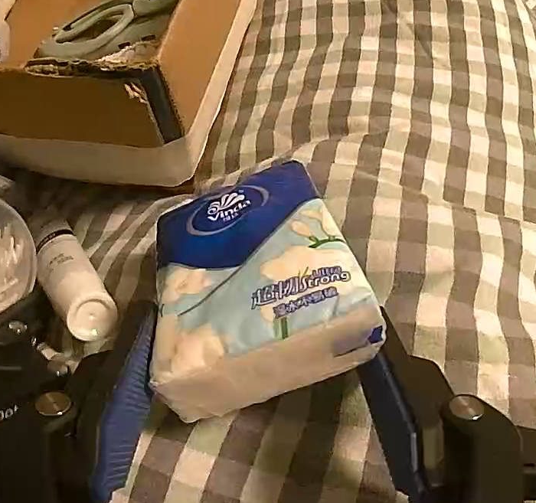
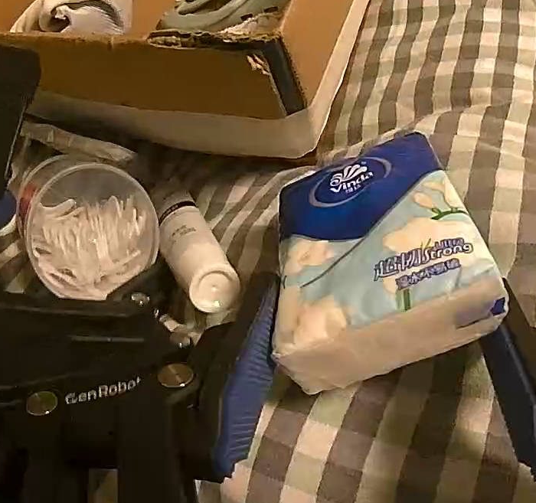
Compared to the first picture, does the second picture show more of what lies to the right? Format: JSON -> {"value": "no"}
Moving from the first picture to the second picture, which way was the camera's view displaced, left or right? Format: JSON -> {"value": "left"}
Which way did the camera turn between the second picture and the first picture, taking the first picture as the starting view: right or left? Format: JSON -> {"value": "left"}
